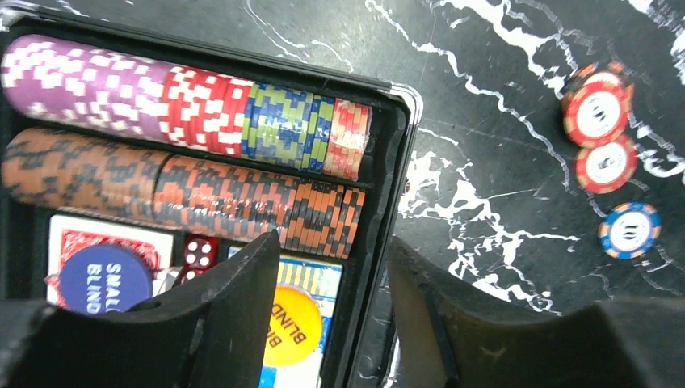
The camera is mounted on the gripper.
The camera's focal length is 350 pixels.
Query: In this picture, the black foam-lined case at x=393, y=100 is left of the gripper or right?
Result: right
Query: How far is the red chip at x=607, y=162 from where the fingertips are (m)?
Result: 0.196
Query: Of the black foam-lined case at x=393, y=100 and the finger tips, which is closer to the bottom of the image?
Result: the finger tips
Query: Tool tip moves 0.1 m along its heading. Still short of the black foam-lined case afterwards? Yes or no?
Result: no
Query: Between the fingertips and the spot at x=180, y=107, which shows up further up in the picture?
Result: the spot at x=180, y=107
